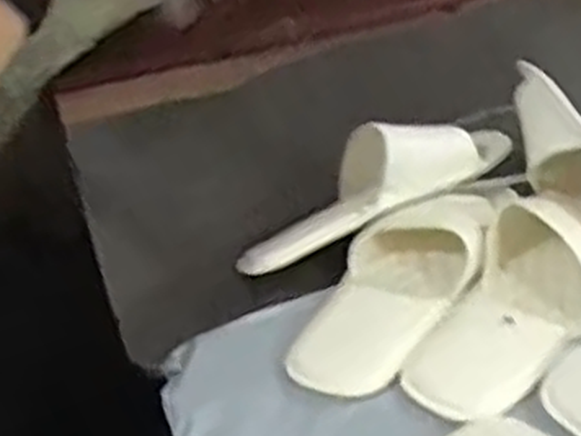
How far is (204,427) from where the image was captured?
0.64 metres

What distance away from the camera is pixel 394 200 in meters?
0.73

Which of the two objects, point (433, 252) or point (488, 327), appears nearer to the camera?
point (488, 327)

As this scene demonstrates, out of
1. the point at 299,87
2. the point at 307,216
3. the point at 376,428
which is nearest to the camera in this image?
the point at 376,428

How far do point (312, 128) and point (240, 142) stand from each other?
0.277ft

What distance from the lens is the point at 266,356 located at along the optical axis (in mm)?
669

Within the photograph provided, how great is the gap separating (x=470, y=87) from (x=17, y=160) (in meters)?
0.52

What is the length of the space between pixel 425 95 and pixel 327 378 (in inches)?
21.19

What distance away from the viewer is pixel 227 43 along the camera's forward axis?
104.2 centimetres

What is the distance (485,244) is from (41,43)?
56.6 cm

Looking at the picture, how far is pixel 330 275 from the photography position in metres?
0.72

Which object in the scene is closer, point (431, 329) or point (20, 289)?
point (431, 329)

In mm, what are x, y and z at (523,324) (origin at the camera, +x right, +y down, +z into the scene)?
(164, 74, 636)

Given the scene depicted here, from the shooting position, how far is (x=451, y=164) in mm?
731

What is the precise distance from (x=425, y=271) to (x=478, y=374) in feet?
0.38

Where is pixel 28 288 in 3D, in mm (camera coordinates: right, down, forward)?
(-250, 70, 946)

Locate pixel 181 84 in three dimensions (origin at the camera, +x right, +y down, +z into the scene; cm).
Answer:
(-10.9, -13.8, 101.7)

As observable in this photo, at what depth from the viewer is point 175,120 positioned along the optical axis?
3.347ft

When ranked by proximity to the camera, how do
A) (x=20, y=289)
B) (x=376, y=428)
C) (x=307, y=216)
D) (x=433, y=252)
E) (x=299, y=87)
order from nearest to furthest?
(x=376, y=428)
(x=433, y=252)
(x=307, y=216)
(x=20, y=289)
(x=299, y=87)

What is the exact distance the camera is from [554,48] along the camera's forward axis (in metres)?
1.09

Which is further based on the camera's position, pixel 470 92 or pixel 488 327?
pixel 470 92

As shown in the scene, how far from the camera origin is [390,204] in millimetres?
729

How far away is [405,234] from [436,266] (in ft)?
0.13
